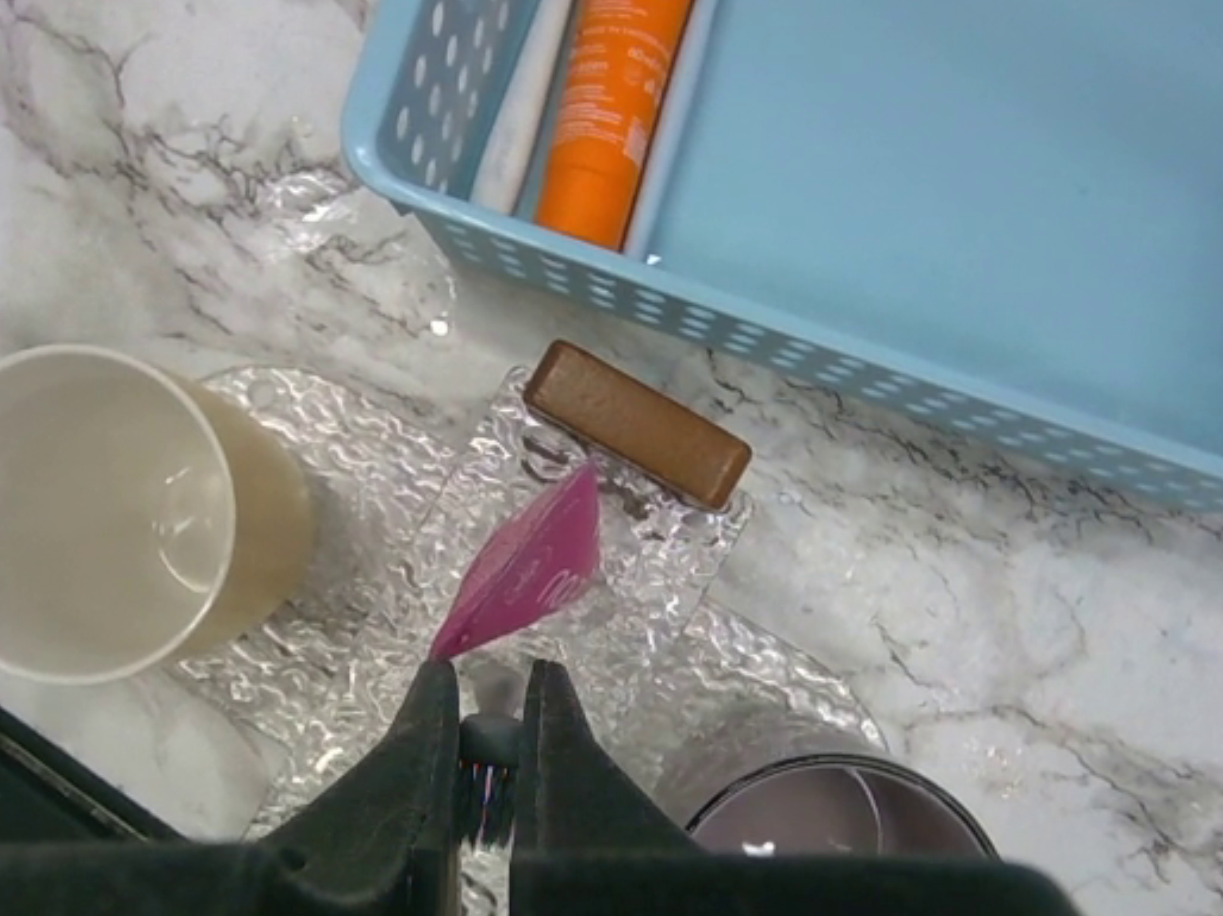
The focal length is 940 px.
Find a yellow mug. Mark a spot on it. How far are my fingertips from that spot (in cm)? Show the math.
Where the fingertips would meet: at (508, 688), depth ≈ 14.9 cm
Yellow mug: at (113, 522), depth ≈ 29.7 cm
Ahead = object depth - fingertip depth = 29.7 - 14.9 = 14.8 cm
Right of the fingertips ≈ -13.2 cm
Down from the fingertips ≈ -3.3 cm
Straight-line distance = sqrt(ahead^2 + right^2 + down^2) = sqrt(14.8^2 + (-13.2)^2 + (-3.3)^2) = 20.1 cm
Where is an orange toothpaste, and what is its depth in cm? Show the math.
Position in the image: (629, 29)
Edges: (561, 93), (655, 119)
Apparent size = sqrt((655 - 561)^2 + (119 - 93)^2) = 98 px
Physical size ≈ 3.0 cm
Depth = focal length * physical size / apparent size = 940 * 3.0 / 98 = 28.8 cm
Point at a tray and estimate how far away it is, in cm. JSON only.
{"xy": [991, 212], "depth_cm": 30.6}
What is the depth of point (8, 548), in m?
0.242
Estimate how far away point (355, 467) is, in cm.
32.0
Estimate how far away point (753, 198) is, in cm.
31.0
